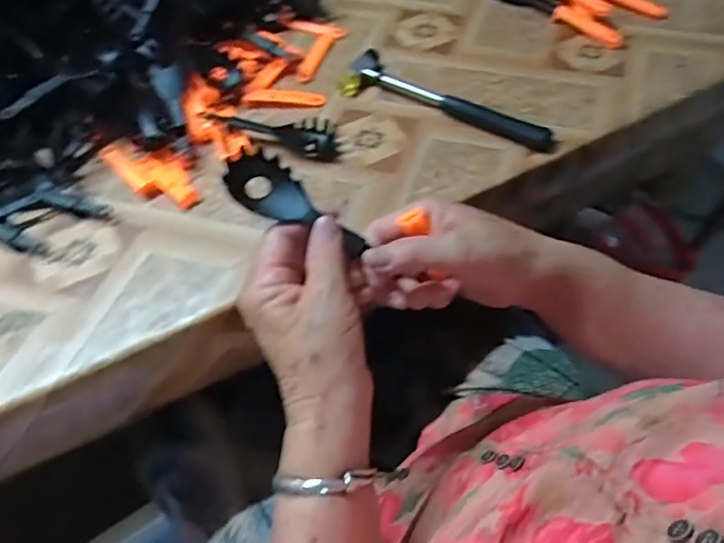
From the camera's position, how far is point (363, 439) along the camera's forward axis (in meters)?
0.299

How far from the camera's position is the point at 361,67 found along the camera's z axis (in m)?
0.549

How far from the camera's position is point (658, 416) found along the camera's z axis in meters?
0.278

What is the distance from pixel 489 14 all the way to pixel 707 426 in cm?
50.9

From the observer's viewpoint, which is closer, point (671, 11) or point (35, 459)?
point (35, 459)

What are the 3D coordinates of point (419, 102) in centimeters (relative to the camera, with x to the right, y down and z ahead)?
(5.6, -16.5, 53.4)

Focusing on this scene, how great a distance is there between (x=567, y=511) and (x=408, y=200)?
27.3cm

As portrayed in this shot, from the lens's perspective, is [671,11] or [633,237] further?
[633,237]

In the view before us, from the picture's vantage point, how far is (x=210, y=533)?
486mm

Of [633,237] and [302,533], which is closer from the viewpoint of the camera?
[302,533]

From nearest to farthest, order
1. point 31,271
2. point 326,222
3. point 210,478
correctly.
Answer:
1. point 326,222
2. point 31,271
3. point 210,478

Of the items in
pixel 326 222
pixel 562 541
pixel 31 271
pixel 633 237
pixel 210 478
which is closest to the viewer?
pixel 562 541

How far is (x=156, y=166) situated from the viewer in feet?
1.617

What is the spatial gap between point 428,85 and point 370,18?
141mm

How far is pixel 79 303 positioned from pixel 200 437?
0.623ft

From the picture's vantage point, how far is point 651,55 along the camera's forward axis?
0.541m

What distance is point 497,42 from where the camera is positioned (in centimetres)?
59.5

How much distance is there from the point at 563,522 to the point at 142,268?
0.342 m

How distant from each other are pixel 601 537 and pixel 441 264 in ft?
0.523

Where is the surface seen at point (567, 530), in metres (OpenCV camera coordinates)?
(0.093, 0.117, 0.254)

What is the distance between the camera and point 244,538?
477mm

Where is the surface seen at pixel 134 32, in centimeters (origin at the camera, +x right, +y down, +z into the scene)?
(-20.4, -21.5, 49.2)

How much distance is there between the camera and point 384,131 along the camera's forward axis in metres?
0.516
